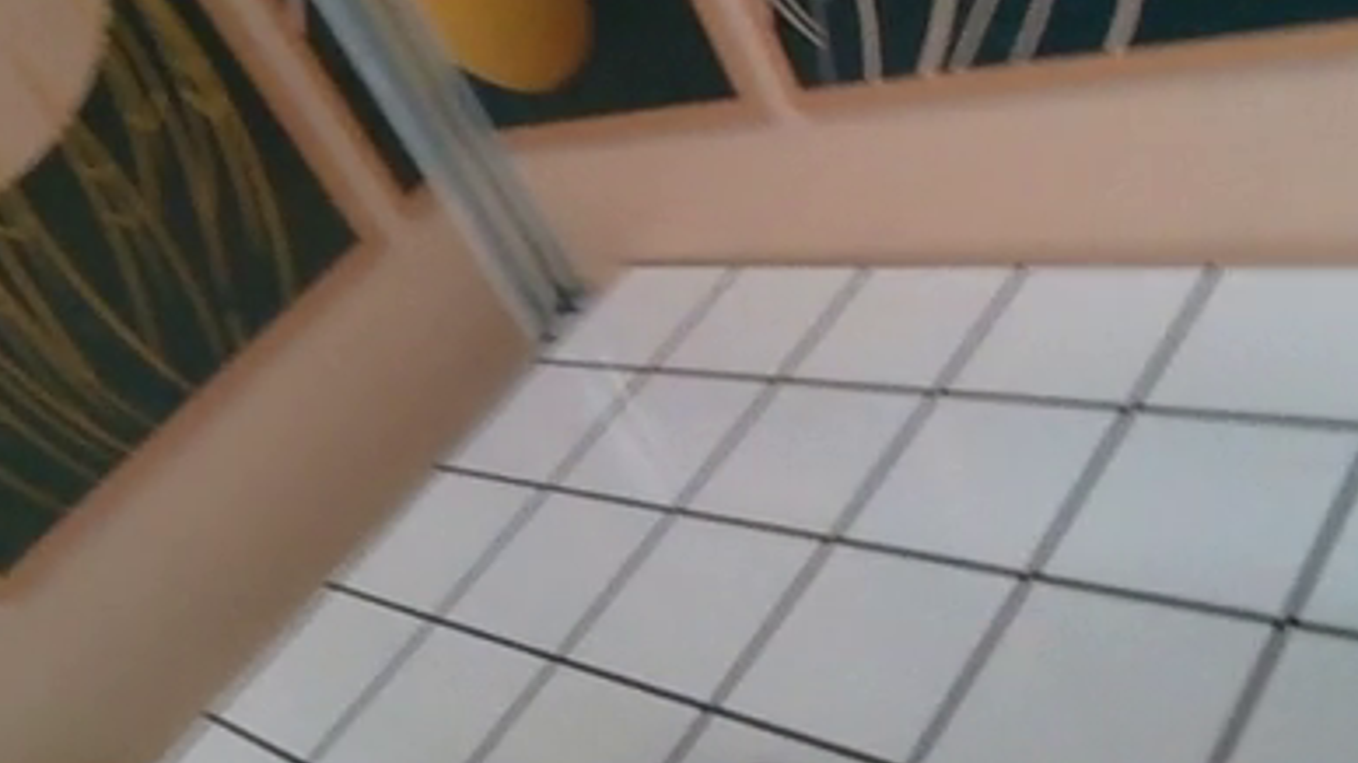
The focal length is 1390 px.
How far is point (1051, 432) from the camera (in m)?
0.610
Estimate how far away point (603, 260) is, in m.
0.957
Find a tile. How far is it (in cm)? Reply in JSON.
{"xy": [1100, 701], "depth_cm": 49.1}
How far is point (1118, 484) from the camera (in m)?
0.567
